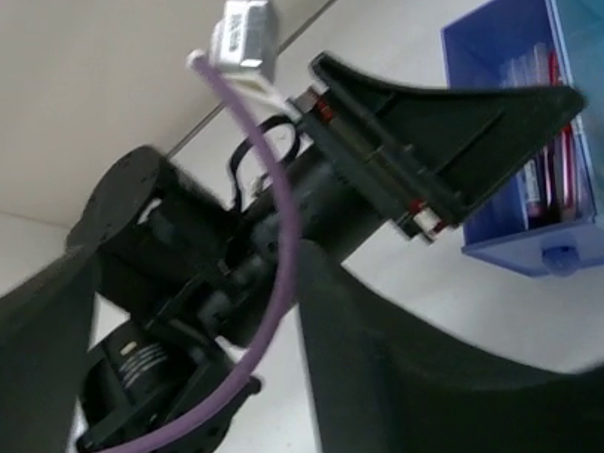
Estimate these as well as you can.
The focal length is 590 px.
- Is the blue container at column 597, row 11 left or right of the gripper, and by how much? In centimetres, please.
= right 25.2
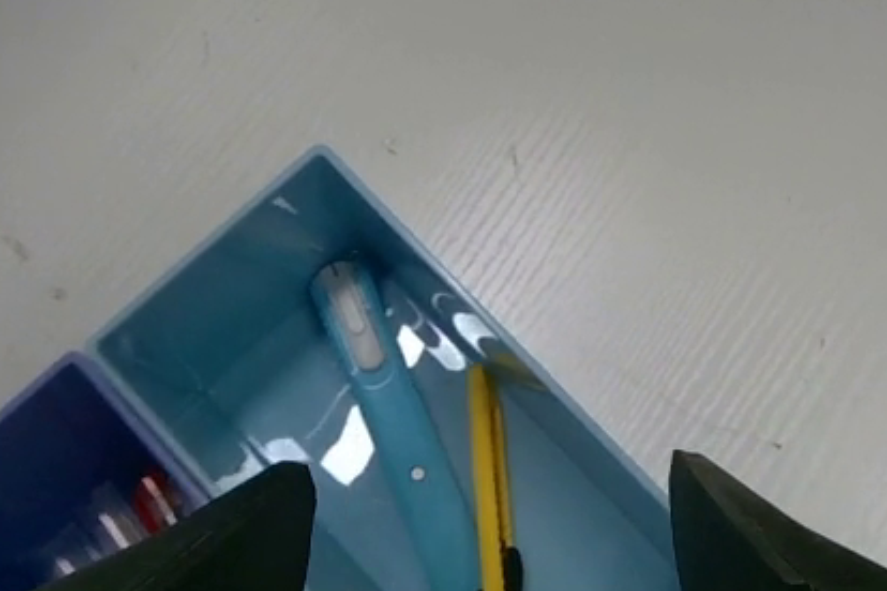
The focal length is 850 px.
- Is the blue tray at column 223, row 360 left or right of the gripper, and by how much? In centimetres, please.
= left 8.2
